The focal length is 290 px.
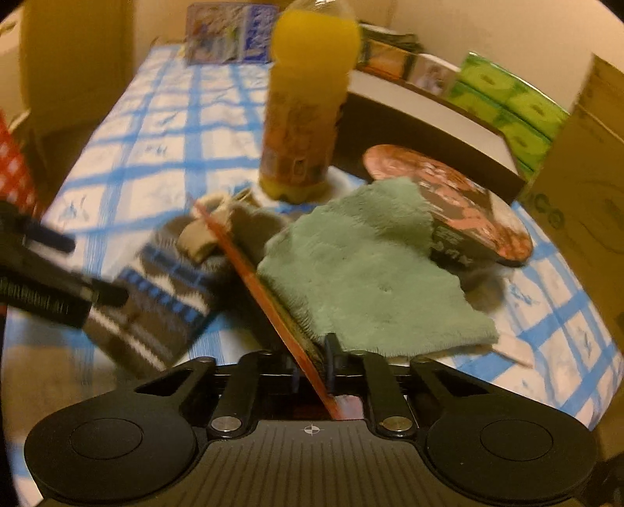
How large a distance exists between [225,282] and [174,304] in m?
0.045

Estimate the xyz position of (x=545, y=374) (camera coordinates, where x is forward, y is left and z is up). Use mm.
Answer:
(244, -275, -124)

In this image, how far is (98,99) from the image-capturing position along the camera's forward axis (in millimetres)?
1191

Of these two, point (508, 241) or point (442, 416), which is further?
point (508, 241)

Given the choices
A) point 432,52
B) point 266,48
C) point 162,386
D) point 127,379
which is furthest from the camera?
point 432,52

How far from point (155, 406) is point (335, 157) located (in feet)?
1.275

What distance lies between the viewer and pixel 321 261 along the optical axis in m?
0.232

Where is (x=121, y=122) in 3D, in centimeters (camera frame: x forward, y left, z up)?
(40.6, 35.3, 27.3)

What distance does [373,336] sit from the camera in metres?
0.216

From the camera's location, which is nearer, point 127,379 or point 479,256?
point 127,379

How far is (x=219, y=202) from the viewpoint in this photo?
299 millimetres

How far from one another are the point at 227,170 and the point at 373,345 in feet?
0.931

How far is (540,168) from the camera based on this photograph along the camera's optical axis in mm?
437

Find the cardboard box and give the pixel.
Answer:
(581, 203)

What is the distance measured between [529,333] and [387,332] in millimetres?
219

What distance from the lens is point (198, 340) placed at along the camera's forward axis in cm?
21.0

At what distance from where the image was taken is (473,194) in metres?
0.283

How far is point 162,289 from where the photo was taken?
206mm
